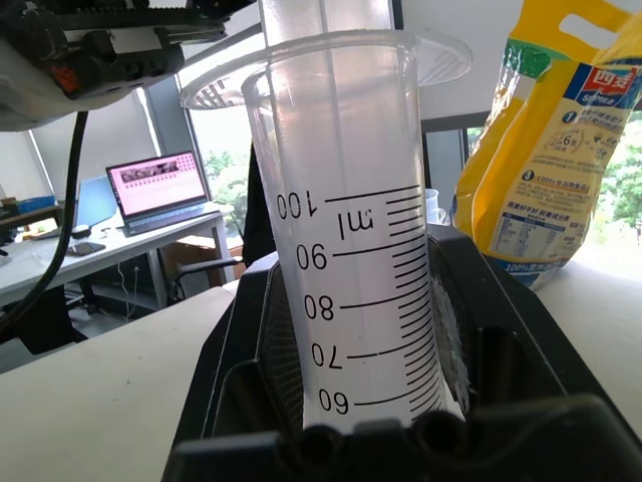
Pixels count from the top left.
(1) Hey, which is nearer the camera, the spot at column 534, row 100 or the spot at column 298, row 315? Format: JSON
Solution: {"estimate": "spot at column 298, row 315"}
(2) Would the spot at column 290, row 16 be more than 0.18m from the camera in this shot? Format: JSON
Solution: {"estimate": false}
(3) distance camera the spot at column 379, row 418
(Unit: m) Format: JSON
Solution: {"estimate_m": 0.080}
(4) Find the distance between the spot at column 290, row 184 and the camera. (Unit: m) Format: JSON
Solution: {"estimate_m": 0.075}
